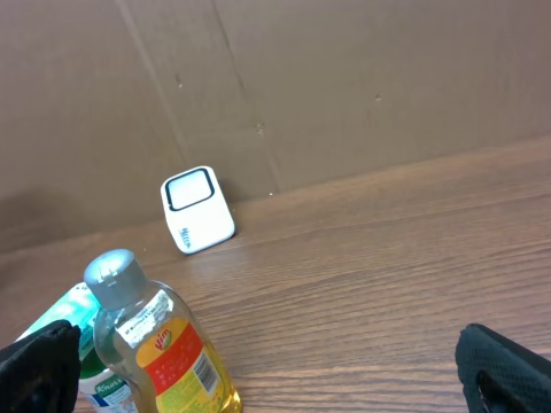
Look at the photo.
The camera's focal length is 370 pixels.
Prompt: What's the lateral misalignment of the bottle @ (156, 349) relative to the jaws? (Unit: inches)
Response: 3.0 left

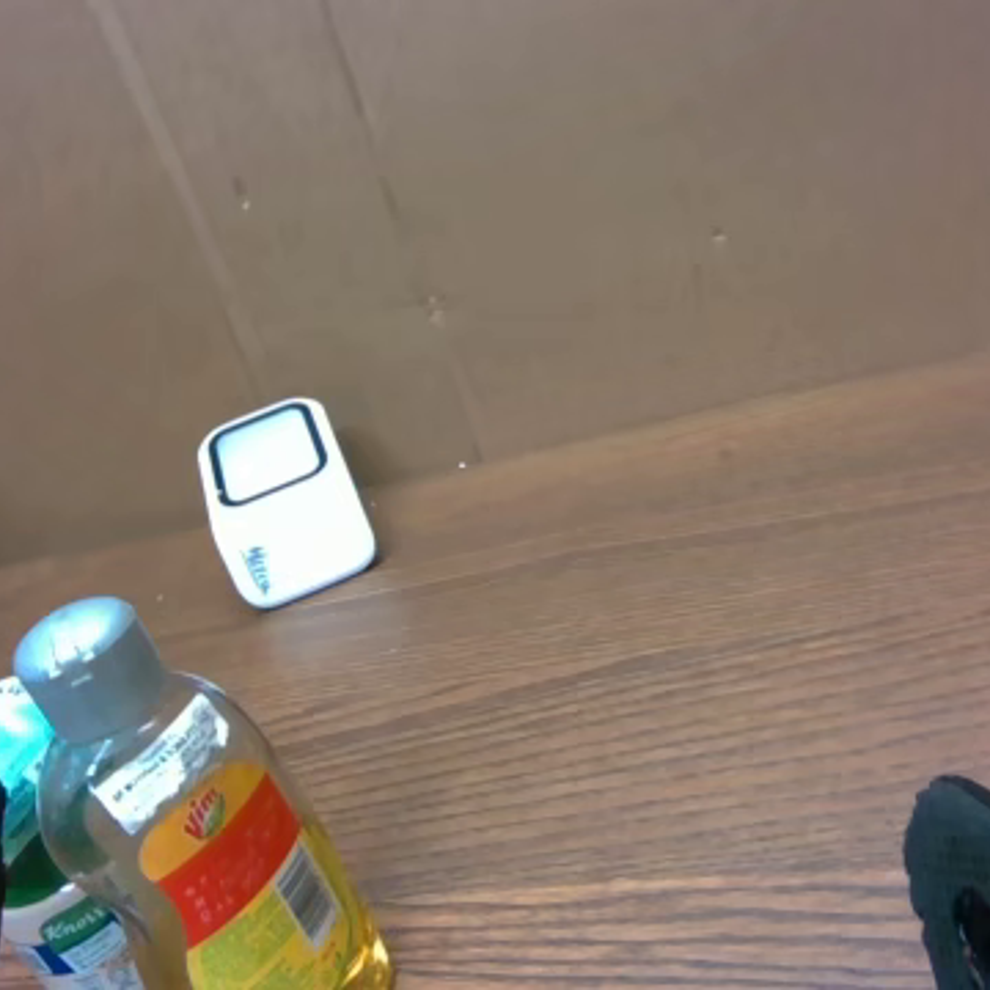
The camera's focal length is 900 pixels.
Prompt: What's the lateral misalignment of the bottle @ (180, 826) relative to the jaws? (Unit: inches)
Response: 3.0 left

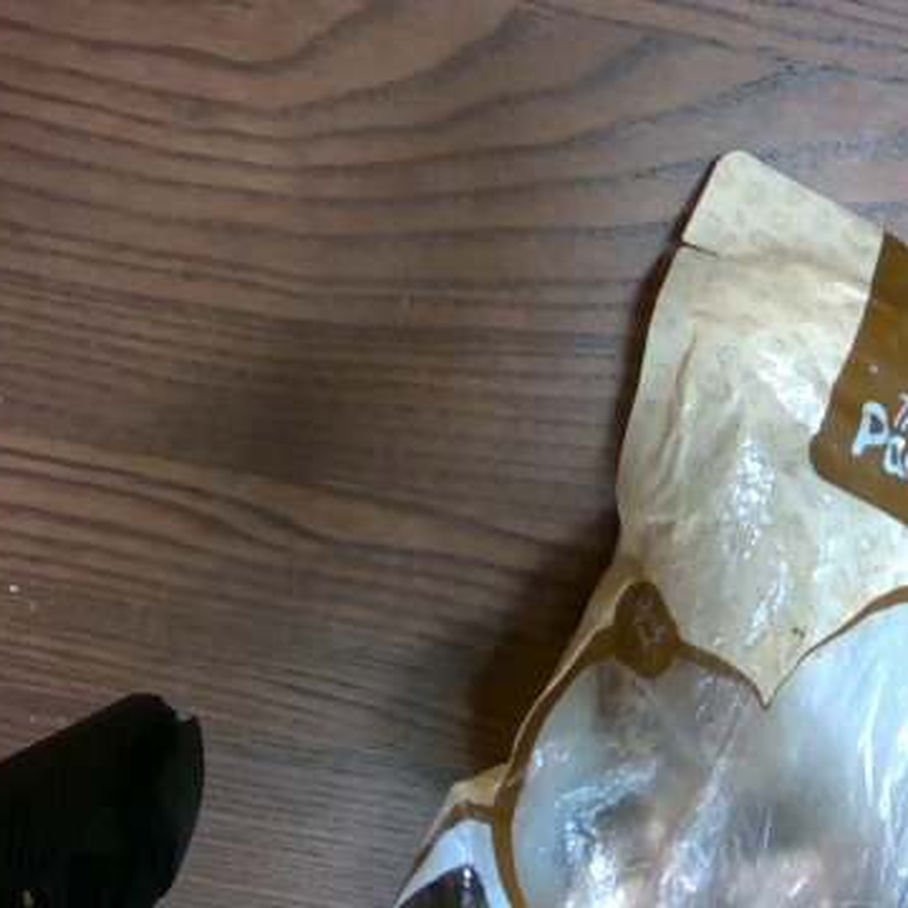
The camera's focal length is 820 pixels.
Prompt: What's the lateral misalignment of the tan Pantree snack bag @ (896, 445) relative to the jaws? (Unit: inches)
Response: 2.8 right

